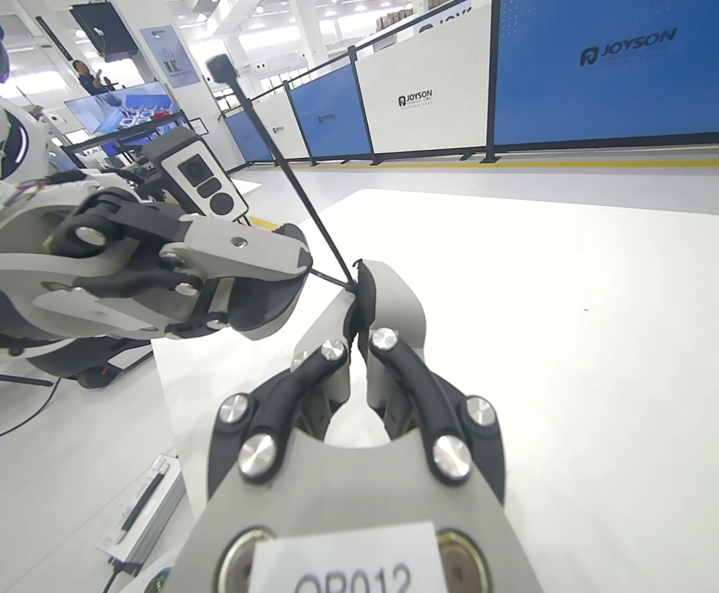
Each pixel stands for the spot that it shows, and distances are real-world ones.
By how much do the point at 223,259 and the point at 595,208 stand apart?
490 millimetres

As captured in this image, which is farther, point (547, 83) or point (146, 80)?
point (146, 80)

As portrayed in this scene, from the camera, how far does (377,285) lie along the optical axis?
10.4cm

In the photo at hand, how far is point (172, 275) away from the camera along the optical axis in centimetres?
9.8

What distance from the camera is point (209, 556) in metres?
0.04

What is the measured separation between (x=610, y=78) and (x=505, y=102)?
58.7 centimetres

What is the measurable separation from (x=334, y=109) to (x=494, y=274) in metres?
3.38

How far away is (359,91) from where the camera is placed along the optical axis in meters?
2.61

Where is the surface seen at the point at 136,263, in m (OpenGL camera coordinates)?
(-0.089, 0.008, -0.098)

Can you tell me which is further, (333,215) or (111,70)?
(111,70)

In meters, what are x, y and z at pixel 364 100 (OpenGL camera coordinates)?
(0.014, 1.921, -2.630)

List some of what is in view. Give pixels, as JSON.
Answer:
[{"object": "thin black zip tie", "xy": [284, 165]}]

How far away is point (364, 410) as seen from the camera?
0.754 feet

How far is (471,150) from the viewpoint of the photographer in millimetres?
2268

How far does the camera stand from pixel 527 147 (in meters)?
2.00

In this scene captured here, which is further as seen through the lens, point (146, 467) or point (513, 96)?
point (513, 96)

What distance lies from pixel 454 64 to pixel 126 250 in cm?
264.9

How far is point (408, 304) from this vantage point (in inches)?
3.92
